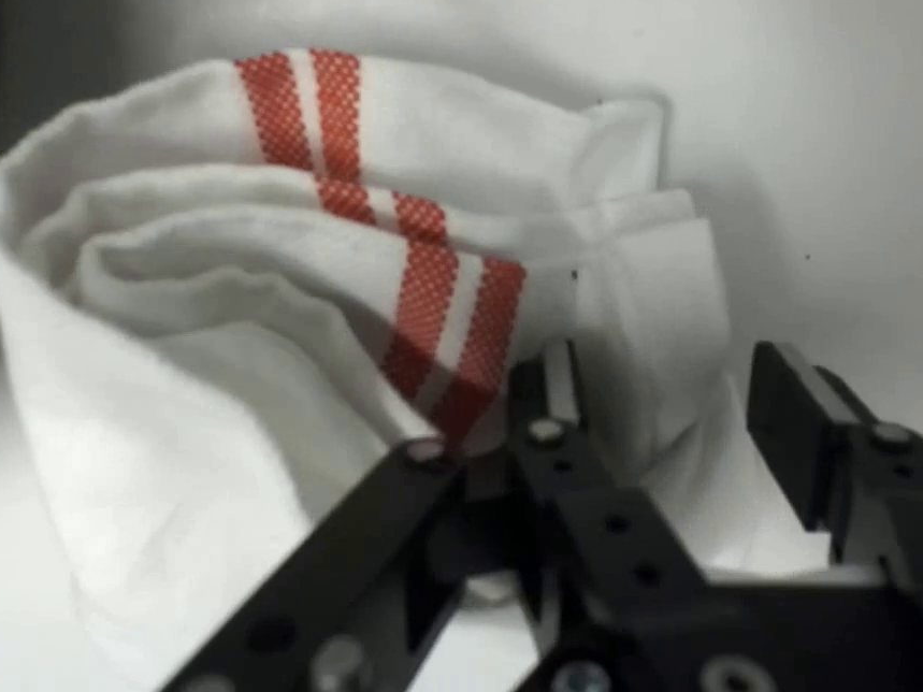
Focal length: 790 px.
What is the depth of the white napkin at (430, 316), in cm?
15.4
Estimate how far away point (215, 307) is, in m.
0.152
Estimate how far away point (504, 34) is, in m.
0.169
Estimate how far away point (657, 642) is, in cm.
7.6
